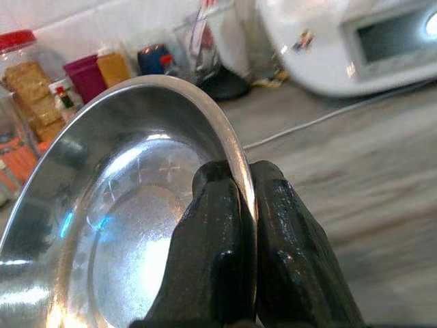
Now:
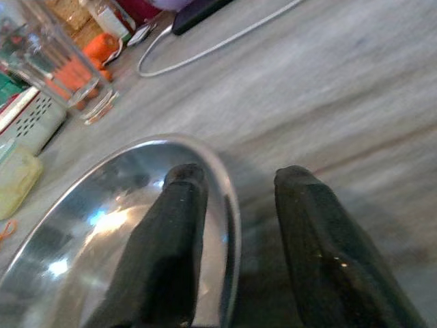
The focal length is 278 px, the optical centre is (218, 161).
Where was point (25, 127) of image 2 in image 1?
out of view
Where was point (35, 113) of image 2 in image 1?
out of view
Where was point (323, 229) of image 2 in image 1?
on the gripper
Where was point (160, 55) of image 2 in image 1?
hidden
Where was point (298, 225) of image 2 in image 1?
on the gripper
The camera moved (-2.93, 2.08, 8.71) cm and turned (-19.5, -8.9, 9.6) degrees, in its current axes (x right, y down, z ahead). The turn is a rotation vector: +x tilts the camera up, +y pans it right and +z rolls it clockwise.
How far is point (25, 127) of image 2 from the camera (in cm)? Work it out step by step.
Same point in image 1: out of view, so can't triangulate
Depth by eye ≈ 37.5 cm
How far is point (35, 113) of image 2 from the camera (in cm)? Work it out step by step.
Same point in image 1: out of view, so can't triangulate
Depth by eye ≈ 38.6 cm
